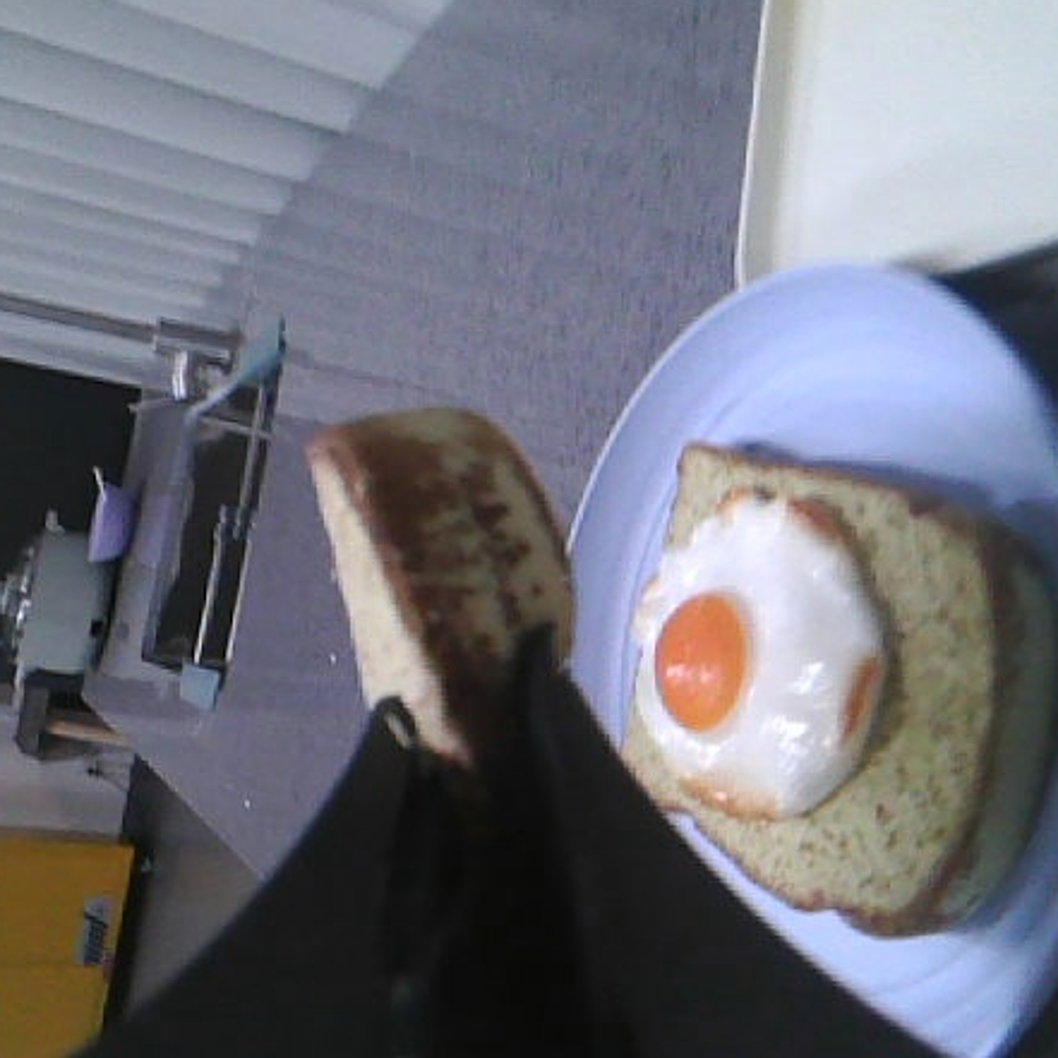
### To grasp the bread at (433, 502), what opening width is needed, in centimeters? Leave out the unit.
2.2

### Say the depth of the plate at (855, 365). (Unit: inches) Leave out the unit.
12.7

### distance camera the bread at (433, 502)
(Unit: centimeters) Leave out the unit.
11.3

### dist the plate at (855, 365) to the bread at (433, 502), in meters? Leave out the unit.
0.238

